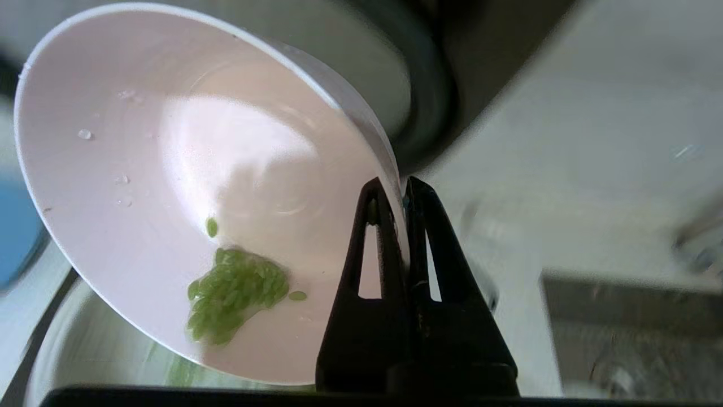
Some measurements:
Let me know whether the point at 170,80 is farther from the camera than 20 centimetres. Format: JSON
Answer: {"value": false}
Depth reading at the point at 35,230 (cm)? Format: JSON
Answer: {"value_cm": 47.7}
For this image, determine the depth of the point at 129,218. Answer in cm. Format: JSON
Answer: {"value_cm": 17.1}
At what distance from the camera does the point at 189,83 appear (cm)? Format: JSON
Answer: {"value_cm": 15.6}
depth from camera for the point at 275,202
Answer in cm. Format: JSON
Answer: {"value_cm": 18.2}
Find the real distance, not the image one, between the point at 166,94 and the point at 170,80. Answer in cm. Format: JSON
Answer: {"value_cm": 1.0}
